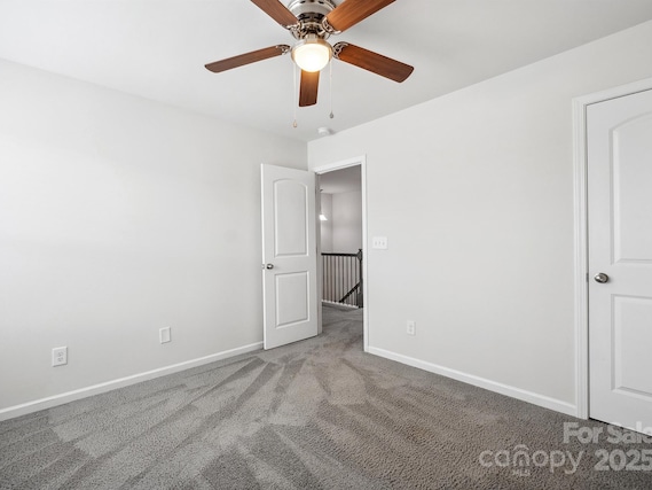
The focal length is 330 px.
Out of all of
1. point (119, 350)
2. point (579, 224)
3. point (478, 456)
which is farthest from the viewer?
point (119, 350)

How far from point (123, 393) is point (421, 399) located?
90.2 inches

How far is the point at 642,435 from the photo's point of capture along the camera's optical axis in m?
2.00

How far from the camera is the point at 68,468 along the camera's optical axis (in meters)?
1.69

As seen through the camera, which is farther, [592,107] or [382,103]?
[382,103]

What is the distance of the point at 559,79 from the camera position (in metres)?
2.26

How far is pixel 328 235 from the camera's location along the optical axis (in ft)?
29.9

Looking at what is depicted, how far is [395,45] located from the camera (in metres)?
2.09

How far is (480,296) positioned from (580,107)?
1.44 metres

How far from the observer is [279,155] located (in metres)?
3.78

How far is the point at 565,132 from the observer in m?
2.24

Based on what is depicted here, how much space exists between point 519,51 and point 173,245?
301 cm

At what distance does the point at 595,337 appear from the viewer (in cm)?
216

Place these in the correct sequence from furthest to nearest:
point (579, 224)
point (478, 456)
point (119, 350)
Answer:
point (119, 350) → point (579, 224) → point (478, 456)

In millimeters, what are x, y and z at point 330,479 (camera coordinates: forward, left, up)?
(1634, -20, -1156)

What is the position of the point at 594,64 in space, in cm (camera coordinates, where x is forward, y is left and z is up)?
(213, -168, 113)

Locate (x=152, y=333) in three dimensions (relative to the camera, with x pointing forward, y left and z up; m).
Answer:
(2.81, 1.50, -0.76)

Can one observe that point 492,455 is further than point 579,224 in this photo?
No

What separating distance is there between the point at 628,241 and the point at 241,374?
115 inches

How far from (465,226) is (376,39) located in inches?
61.4

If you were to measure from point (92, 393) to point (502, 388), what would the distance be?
10.3ft

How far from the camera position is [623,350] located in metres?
2.08
